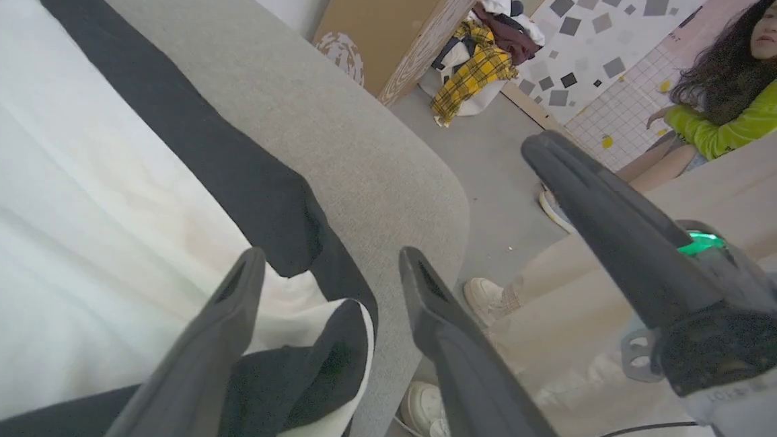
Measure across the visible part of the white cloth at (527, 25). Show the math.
Actual size ≈ 13.4 cm
Opposite edges: (518, 15), (544, 43)
Size in the image = √((544 - 518)² + (43 - 15)²) = 38 px
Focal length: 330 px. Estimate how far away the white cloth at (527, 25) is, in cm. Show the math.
Depth = focal length × actual size / size in the image = 330 × 13.4 / 38 = 116.4 cm
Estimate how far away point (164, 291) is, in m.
0.164
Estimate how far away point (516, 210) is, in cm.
116.6
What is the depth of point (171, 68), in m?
0.259
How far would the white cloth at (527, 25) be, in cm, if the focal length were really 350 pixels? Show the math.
Depth = focal length × actual size / size in the image = 350 × 13.4 / 38 = 123.4 cm
